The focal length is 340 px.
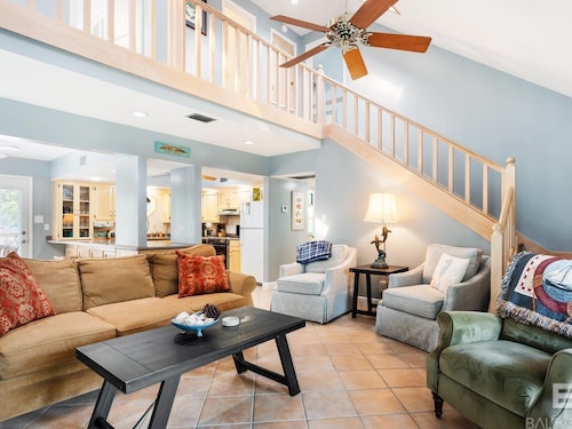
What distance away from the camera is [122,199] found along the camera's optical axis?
4600 millimetres

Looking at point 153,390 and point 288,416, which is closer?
point 288,416

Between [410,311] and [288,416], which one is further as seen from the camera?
[410,311]

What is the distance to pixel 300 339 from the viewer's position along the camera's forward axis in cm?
334

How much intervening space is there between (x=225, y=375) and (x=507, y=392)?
1.87 meters

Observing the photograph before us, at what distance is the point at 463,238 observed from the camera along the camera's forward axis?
3.78 meters

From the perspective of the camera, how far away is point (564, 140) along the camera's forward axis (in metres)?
3.95

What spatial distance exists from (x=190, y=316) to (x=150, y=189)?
630 cm

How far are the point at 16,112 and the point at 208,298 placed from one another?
2586mm

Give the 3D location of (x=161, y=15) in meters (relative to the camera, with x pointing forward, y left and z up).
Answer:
(4.75, 1.71, 2.76)

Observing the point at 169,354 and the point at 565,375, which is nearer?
the point at 565,375

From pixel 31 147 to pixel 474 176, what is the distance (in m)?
6.57

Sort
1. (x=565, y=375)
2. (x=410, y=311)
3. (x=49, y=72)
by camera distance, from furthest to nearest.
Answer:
1. (x=410, y=311)
2. (x=49, y=72)
3. (x=565, y=375)

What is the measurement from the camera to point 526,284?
6.66 ft

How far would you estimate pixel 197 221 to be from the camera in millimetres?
4986

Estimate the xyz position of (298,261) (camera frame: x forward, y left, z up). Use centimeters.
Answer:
(465, -17, -65)

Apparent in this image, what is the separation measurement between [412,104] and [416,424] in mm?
4641

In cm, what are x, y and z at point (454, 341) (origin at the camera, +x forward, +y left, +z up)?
(190, -98, -73)

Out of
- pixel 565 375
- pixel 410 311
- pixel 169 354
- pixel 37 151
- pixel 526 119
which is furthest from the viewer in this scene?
pixel 37 151

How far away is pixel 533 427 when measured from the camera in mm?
1389

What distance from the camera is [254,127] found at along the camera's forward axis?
4088 mm

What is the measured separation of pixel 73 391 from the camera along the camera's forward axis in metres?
2.20

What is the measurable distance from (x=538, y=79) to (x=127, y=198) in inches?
209
